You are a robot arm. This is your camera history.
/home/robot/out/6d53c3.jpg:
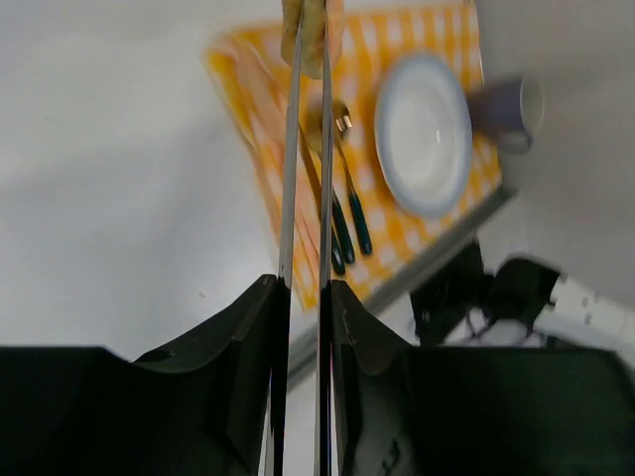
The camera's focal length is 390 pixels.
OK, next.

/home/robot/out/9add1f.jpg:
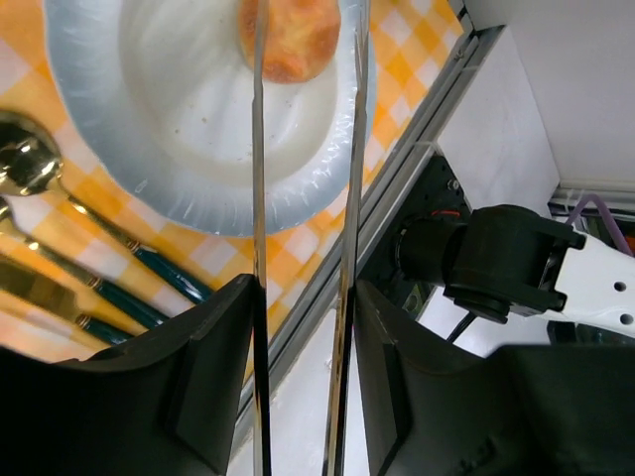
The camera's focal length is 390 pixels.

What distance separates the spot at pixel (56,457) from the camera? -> 4.5 centimeters
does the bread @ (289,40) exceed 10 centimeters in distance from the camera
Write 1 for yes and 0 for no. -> 1
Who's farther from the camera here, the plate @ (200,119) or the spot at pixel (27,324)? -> the plate @ (200,119)
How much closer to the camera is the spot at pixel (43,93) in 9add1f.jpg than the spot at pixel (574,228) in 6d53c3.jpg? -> 51.5 centimeters
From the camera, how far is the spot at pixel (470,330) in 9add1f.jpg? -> 50.4 centimeters
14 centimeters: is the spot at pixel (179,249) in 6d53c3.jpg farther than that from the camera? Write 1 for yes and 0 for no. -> 1
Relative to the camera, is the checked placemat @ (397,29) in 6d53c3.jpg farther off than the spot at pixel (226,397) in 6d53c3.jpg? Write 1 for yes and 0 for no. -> 1
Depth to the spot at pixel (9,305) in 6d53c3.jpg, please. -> 25.7 centimeters
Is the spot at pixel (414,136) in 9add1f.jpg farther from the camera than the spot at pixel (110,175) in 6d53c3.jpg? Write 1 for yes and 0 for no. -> 1
